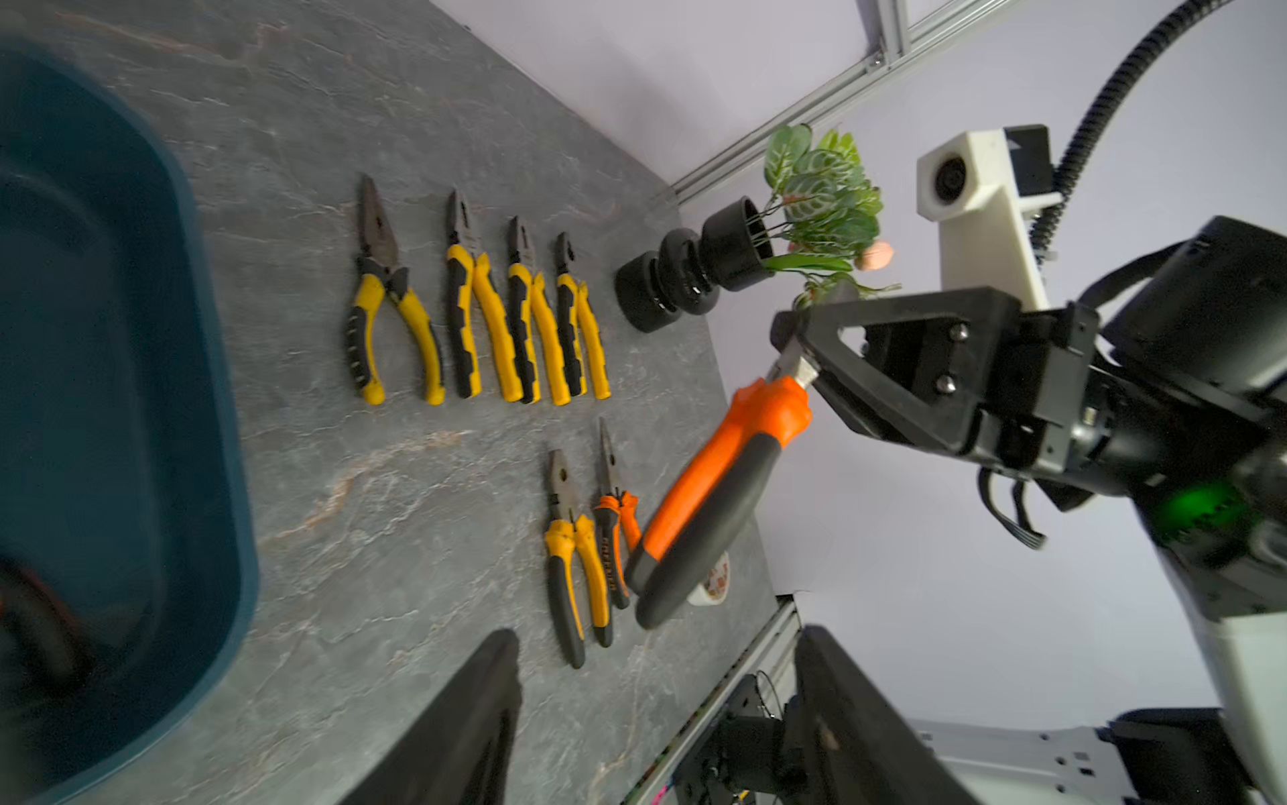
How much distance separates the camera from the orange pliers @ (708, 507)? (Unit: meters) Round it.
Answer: Around 0.17 m.
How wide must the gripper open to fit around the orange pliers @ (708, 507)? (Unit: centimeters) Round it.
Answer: Probably around 3 cm.
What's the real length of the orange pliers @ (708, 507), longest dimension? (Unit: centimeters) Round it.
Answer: About 11 cm.
